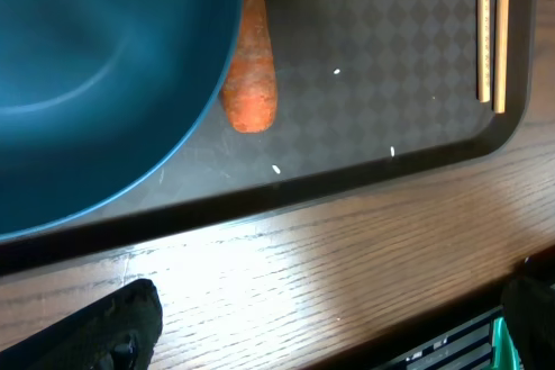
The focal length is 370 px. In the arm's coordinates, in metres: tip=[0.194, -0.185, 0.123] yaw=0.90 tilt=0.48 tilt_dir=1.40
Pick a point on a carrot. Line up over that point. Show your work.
Carrot: pixel (251, 83)
Where the gripper would land: (233, 179)
Gap right in the image ≈ 0.006 m
Gap up in the image ≈ 0.054 m
Image right, in the arm's axes = (cos(yaw), sin(yaw)) = (cos(0.90), sin(0.90)) = (0.622, 0.783)
Image up, in the arm's axes = (-sin(yaw), cos(yaw)) = (-0.783, 0.622)
Move = gap right · image right + gap up · image up = 0.006 · (0.622, 0.783) + 0.054 · (-0.783, 0.622) = (-0.039, 0.038) m
Target = tip + move = (0.194, -0.185) + (-0.039, 0.038) = (0.155, -0.147) m
Distance to move = √((-0.039)² + 0.038²) = 0.054 m
Lined up to begin with (within 0.02 m)? 0.054 ≥ 0.02, so no
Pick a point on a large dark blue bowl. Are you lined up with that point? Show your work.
Large dark blue bowl: pixel (100, 39)
Where the gripper would land: (233, 179)
Gap right in the image ≈ -0.058 m
Gap up in the image ≈ 0.073 m
Image right, in the arm's axes = (cos(yaw), sin(yaw)) = (cos(0.90), sin(0.90)) = (0.622, 0.783)
Image up, in the arm's axes = (-sin(yaw), cos(yaw)) = (-0.783, 0.622)
Move = gap right · image right + gap up · image up = -0.058 · (0.622, 0.783) + 0.073 · (-0.783, 0.622) = (-0.093, 0.000) m
Target = tip + move = (0.194, -0.185) + (-0.093, 0.000) = (0.101, -0.185) m
Distance to move = √((-0.093)² + 0.000²) = 0.093 m
Lined up (within 0.02 m)? 0.093 ≥ 0.02, so no
